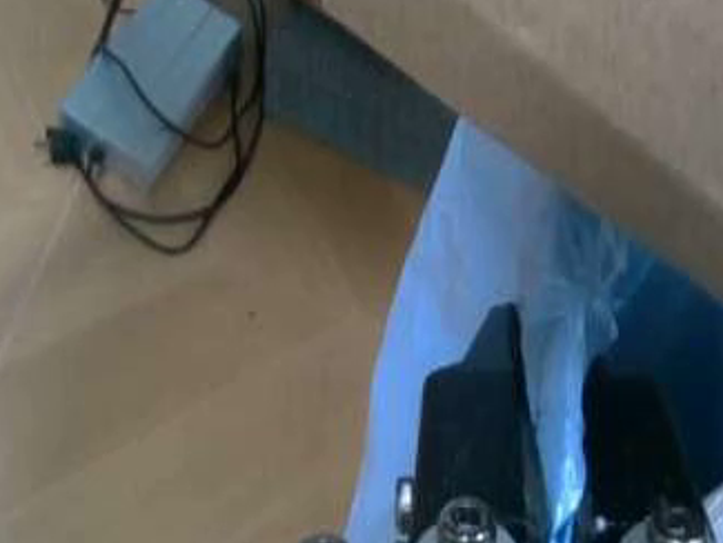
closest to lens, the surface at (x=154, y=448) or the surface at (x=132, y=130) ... surface at (x=154, y=448)
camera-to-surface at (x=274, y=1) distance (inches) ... 48.8
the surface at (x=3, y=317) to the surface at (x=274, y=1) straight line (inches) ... 22.0
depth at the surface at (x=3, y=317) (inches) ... 36.9
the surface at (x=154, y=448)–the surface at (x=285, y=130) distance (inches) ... 16.7
